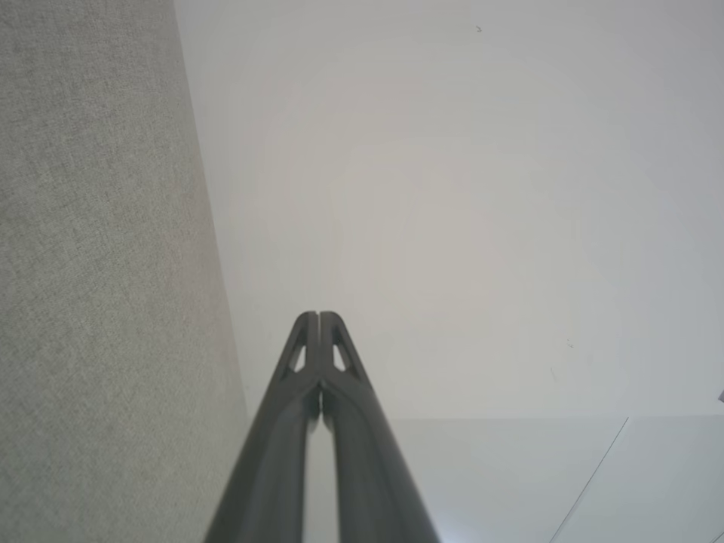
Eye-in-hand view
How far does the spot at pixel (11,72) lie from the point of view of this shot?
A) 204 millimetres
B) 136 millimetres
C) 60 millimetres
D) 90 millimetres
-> B
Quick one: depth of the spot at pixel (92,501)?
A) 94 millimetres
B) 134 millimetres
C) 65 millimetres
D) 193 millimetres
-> D
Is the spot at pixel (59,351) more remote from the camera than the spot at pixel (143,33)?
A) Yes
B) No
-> B
